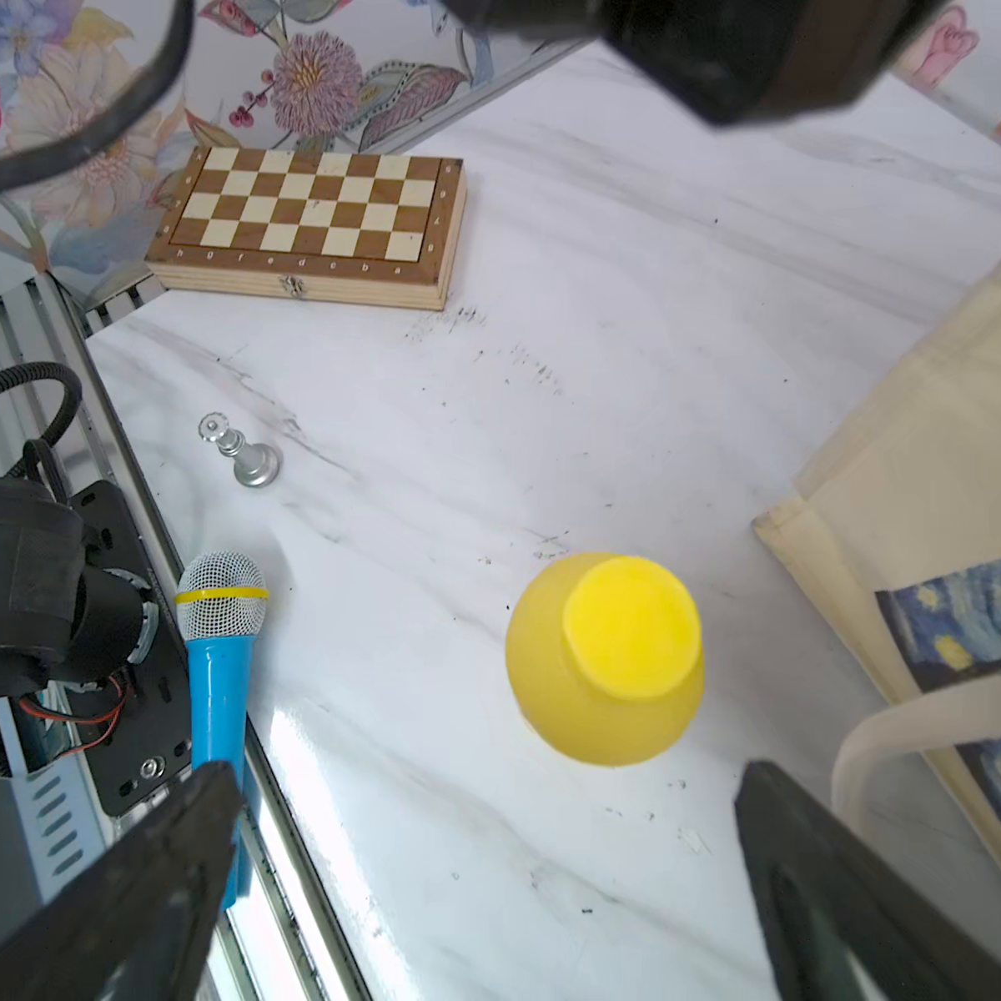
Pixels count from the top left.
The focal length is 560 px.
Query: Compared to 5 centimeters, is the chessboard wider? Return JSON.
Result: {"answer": true}
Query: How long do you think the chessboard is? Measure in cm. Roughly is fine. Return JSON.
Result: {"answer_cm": 24}
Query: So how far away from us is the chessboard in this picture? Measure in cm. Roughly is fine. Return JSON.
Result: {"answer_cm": 44}
